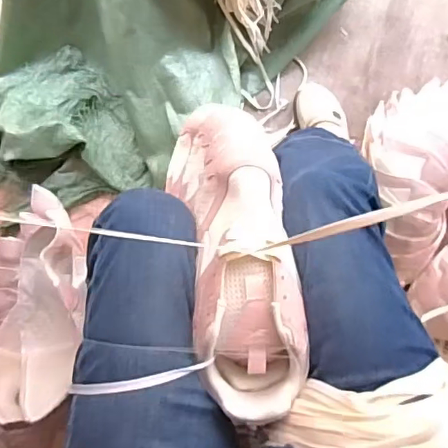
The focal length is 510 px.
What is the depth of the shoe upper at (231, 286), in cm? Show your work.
Edge pixels: (209, 104), (266, 425)
Real size ≈ 32.6 cm
Size in the image = √((266 - 209)² + (425 - 104)²) = 326 px
Depth = focal length · real size / size in the image = 510 · 32.6 / 326 = 51.0 cm
